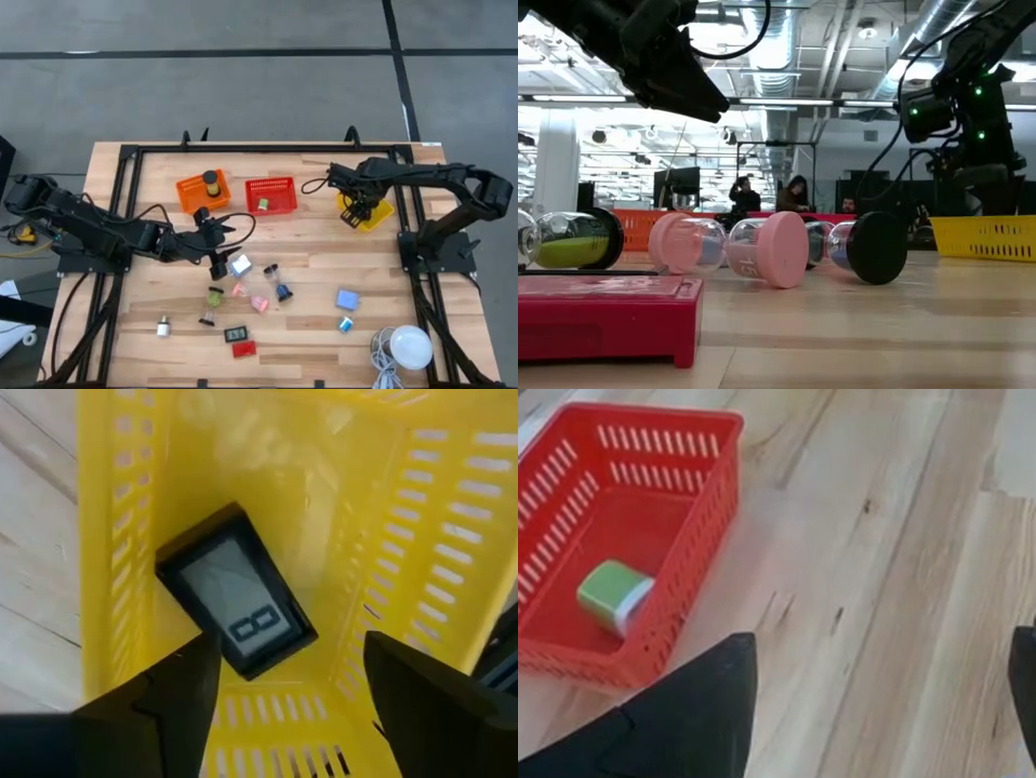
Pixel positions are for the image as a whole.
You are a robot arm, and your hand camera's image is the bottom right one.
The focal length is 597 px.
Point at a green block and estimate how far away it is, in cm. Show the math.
Location: (614, 601)
Opposite edges: (598, 617), (626, 568)
Apparent span = √((626 − 598)² + (617 − 568)²) = 56 px
Physical span ≈ 2.7 cm
Depth = focal length × physical span ÷ apparent span = 597 × 2.7 ÷ 56 = 28.8 cm
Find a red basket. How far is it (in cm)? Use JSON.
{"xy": [520, 540], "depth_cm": 31.1}
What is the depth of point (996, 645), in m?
0.280
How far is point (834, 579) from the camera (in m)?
0.313
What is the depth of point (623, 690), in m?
0.282
